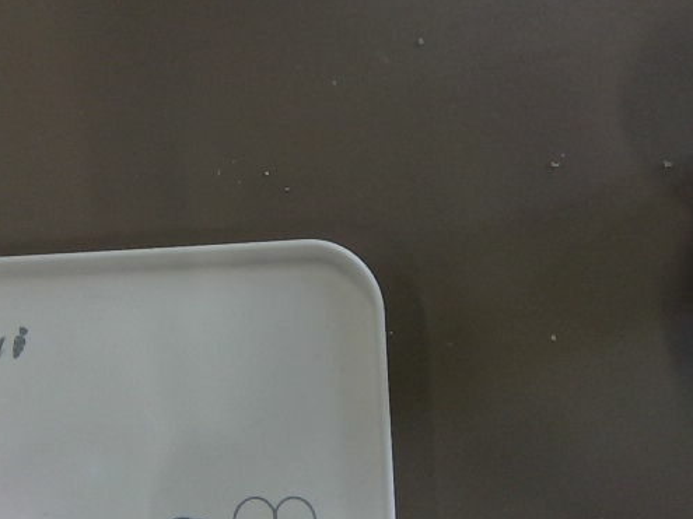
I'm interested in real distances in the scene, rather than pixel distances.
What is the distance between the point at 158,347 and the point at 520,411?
176mm

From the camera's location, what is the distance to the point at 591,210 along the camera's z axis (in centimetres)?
29.0

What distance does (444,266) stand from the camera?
302 mm

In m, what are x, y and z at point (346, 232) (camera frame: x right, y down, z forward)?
(0.000, -0.013, 0.309)

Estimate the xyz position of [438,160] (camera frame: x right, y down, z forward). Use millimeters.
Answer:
(43, -46, 301)

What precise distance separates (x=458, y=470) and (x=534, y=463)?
3.4cm

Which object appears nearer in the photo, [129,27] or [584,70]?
[584,70]

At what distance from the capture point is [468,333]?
300 mm

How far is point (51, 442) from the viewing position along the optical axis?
336mm

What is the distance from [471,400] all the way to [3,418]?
0.795 ft

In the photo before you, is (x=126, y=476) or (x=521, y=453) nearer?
(x=521, y=453)

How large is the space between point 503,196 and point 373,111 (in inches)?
2.86

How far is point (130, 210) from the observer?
12.91 inches

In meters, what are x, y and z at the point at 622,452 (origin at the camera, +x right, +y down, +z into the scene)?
(0.120, 0.084, 0.290)

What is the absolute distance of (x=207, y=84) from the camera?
320 millimetres

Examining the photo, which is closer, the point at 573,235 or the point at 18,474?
the point at 573,235

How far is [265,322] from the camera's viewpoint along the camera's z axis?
31.5 centimetres

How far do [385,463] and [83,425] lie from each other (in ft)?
0.512

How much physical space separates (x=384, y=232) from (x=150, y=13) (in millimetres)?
165

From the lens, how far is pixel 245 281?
0.316m

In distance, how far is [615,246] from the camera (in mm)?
289
